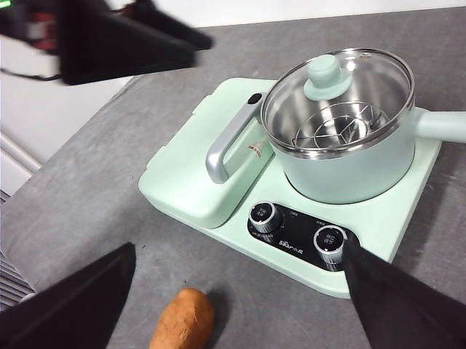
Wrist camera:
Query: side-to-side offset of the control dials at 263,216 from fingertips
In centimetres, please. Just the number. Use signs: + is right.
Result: 2.8
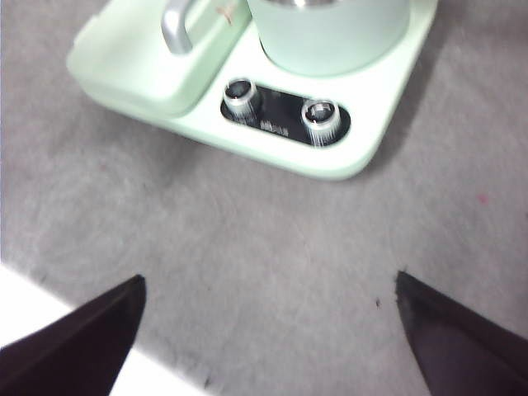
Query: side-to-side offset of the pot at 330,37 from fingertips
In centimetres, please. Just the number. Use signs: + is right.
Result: 5.0
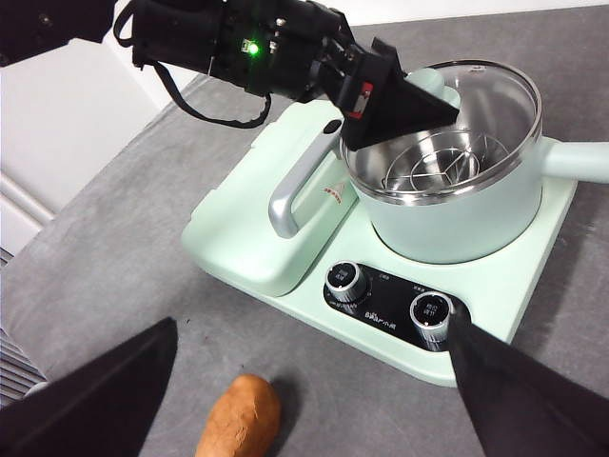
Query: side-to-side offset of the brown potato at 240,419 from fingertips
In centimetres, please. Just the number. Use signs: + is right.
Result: -6.1
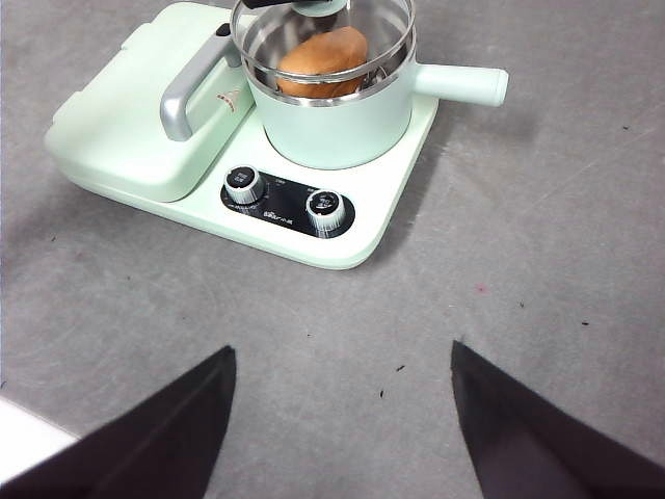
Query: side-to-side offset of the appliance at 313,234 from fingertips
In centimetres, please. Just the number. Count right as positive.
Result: -2.5
